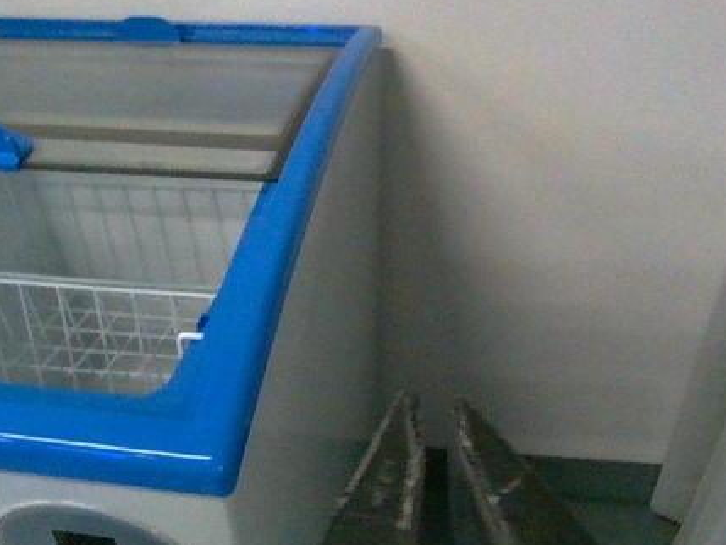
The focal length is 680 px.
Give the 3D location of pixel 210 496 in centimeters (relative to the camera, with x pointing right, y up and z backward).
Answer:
(-7.6, -11.3, -34.0)

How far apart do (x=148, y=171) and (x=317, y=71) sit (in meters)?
0.24

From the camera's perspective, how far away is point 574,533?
0.07 m

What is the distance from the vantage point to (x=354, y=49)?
68.7cm

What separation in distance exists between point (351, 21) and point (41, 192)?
455 mm

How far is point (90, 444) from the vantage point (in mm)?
340

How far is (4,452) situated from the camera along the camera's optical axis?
0.35 m

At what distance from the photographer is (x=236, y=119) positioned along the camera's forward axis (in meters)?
0.58

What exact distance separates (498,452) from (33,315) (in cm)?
83.2

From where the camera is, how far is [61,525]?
37.7cm

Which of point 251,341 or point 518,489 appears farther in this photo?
point 251,341

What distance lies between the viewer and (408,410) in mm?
97

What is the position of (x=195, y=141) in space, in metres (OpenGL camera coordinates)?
(-0.136, 0.107, -0.550)

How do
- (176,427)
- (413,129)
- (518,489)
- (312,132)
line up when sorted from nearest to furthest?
(518,489)
(176,427)
(312,132)
(413,129)

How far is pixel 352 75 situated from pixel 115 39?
1.087 ft

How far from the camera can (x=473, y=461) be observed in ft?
0.27

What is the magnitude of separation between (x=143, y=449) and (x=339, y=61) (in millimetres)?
451

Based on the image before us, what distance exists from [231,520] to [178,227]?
581mm

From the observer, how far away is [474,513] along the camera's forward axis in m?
0.08

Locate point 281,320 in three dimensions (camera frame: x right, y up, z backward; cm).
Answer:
(-4.9, -2.9, -41.4)

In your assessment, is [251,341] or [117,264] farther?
[117,264]

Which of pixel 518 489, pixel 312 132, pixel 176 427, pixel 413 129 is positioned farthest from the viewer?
pixel 413 129
